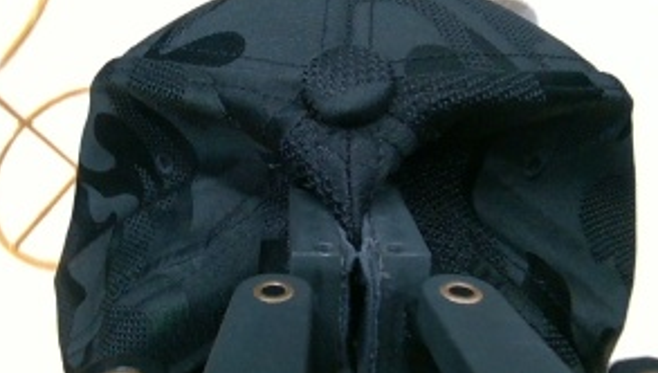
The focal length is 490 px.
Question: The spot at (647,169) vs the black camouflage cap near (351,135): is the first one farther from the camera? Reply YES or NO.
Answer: YES

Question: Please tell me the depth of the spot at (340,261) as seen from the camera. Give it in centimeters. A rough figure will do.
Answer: 8 cm

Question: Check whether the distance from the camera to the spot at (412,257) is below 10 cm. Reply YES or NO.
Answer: YES

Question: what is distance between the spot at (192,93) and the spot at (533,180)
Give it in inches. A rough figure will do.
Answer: 3 in

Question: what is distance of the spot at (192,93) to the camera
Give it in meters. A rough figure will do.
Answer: 0.09 m

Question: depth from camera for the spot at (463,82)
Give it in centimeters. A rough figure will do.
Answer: 9 cm

